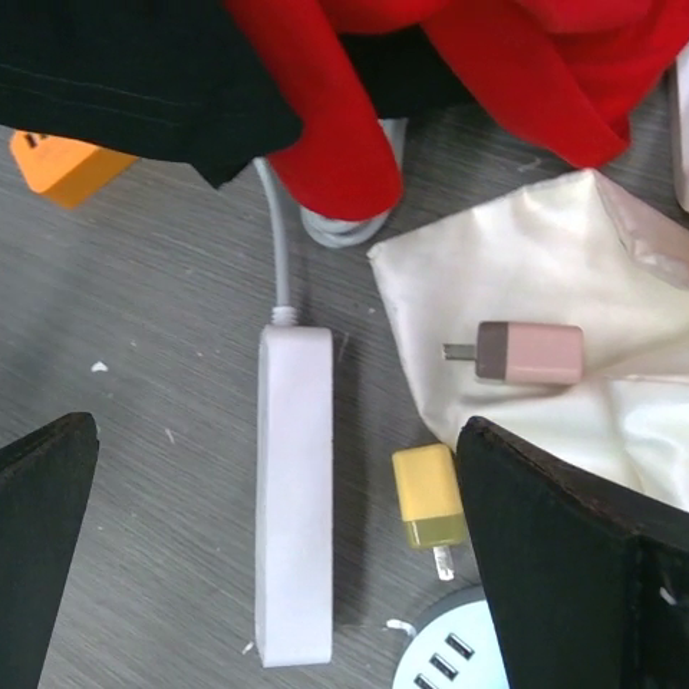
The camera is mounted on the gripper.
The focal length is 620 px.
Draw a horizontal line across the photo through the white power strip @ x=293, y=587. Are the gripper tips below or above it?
above
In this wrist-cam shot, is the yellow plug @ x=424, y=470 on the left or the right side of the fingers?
right
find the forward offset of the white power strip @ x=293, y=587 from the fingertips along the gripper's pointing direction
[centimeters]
1.7
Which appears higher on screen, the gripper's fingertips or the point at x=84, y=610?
the gripper's fingertips
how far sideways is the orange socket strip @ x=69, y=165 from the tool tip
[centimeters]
left: 12.5
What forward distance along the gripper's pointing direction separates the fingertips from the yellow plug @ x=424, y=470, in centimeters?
5.7
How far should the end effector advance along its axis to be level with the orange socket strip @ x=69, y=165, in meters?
0.244
